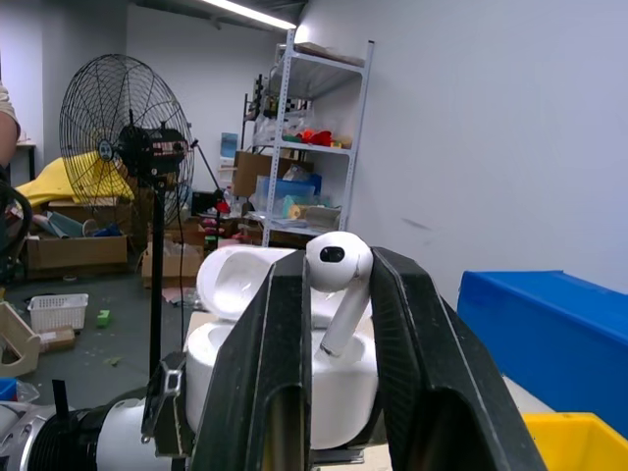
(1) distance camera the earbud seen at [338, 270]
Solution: Maybe 0.092 metres.
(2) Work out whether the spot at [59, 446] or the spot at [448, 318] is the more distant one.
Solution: The spot at [59, 446] is the farther one.
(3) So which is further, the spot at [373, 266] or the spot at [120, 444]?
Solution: I think the spot at [120, 444].
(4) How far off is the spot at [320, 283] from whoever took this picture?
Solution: Estimated at 0.095 metres.
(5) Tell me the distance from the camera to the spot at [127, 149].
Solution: It's about 1.027 metres away.
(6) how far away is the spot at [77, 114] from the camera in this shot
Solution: Roughly 1.061 metres from the viewpoint.
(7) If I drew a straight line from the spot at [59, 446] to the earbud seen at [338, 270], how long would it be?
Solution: 0.228 metres or so.
